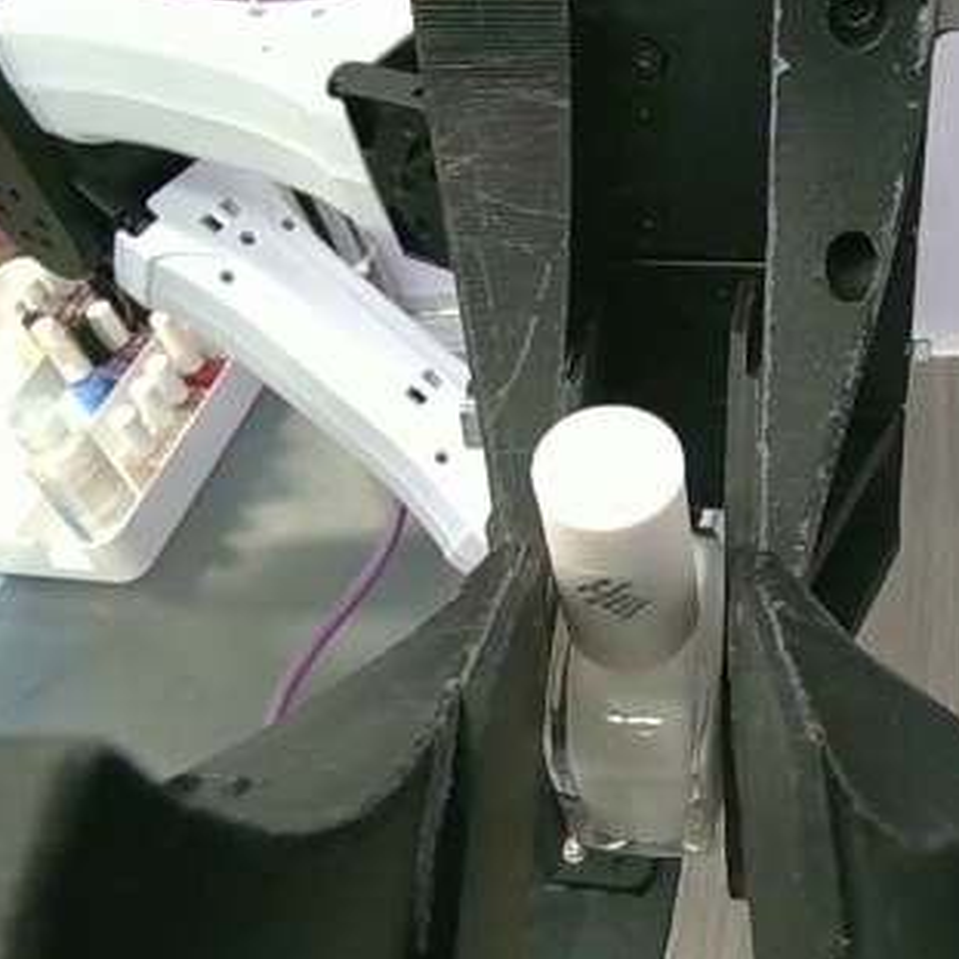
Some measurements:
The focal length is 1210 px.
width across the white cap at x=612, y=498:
1.5cm.
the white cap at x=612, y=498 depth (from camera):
12.3cm.
